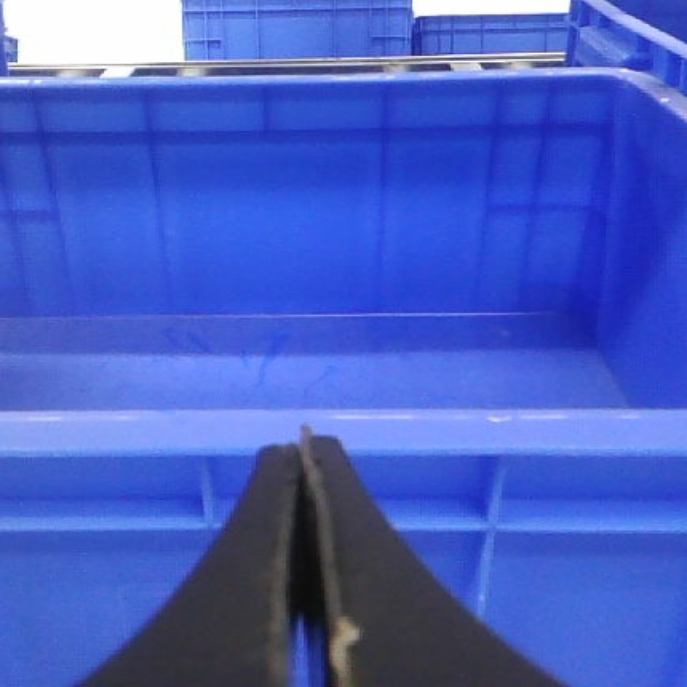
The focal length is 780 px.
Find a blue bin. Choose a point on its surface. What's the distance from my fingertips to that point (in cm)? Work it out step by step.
Where the fingertips would meet: pixel (306, 501), depth ≈ 11.7 cm
Blue bin: pixel (264, 24), depth ≈ 145.4 cm
Ahead = object depth − fingertip depth = 145.4 − 11.7 = 133.7 cm
Right of the fingertips ≈ -4.3 cm
Down from the fingertips ≈ -51.2 cm
Total distance = √(ahead² + right² + down²) = √(133.7² + (-4.3)² + (-51.2)²) = 143.2 cm
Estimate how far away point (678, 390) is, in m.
0.383
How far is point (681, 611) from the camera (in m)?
0.214
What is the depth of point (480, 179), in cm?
47.9
